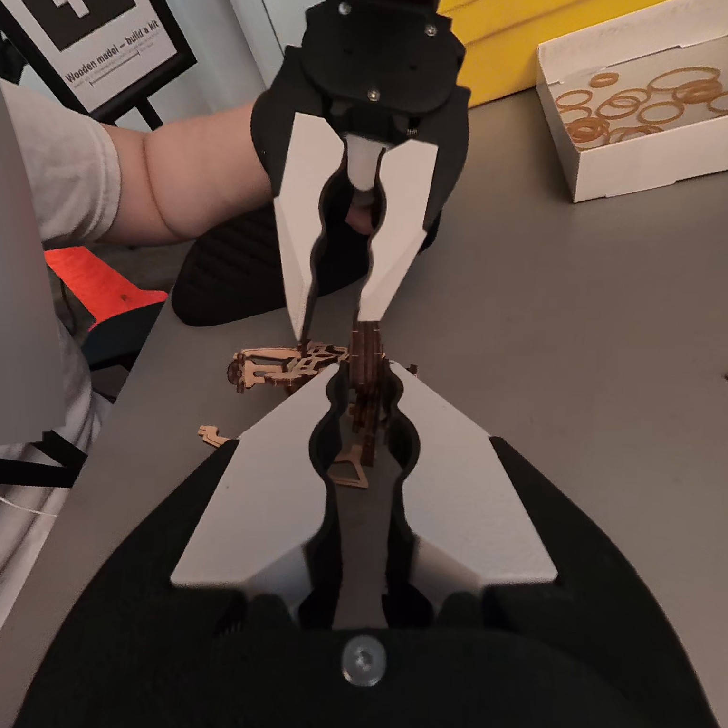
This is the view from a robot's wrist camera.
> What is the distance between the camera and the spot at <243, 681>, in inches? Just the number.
1.8
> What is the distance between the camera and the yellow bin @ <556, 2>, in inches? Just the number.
12.9
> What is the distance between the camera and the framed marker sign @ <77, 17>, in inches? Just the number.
24.4
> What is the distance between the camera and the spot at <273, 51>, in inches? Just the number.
89.4
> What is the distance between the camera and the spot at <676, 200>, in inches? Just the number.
9.3
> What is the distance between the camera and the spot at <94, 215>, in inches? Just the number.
13.5
